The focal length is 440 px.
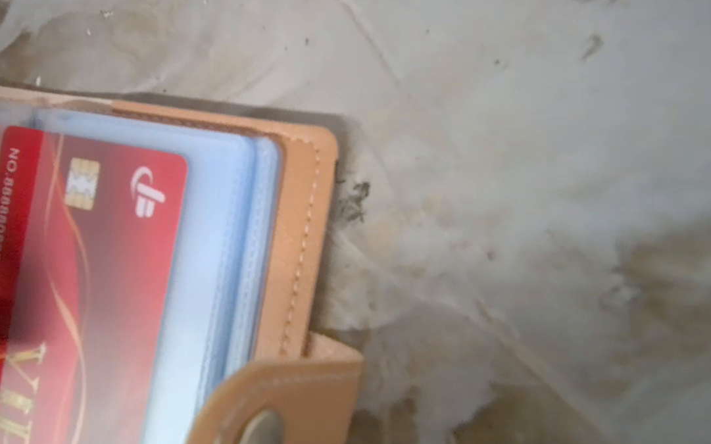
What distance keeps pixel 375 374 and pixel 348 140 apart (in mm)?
47

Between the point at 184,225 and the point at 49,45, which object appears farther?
the point at 49,45

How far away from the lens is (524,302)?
0.09m

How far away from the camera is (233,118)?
100mm

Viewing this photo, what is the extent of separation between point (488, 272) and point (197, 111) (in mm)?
73

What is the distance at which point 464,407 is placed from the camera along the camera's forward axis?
94 millimetres

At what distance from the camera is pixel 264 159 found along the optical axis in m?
0.09

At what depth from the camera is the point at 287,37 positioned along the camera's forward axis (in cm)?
10.2

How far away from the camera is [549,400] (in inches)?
3.63

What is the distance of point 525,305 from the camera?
0.09 meters

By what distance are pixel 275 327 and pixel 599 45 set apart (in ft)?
0.26

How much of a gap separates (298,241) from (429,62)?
0.04 metres

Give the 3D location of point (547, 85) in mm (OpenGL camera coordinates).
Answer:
(36, 25, -95)

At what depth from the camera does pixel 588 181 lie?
3.69 inches

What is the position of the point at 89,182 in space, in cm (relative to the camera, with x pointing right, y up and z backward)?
(-6.2, 0.9, -9.3)

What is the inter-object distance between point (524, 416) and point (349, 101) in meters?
0.07

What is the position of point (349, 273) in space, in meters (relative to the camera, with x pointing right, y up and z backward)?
(-0.002, -0.010, -0.098)

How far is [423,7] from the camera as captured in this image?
3.89 inches

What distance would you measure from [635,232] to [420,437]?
0.175ft
